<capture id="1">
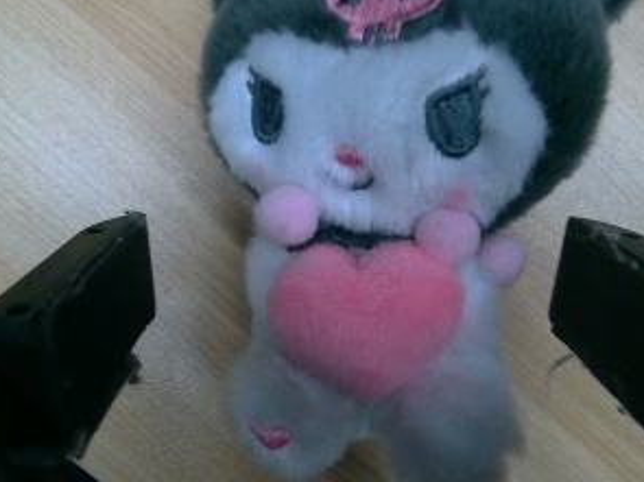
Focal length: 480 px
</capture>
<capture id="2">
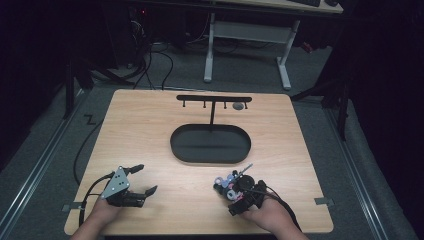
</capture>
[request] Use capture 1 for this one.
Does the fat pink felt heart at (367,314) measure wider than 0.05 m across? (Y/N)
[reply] N
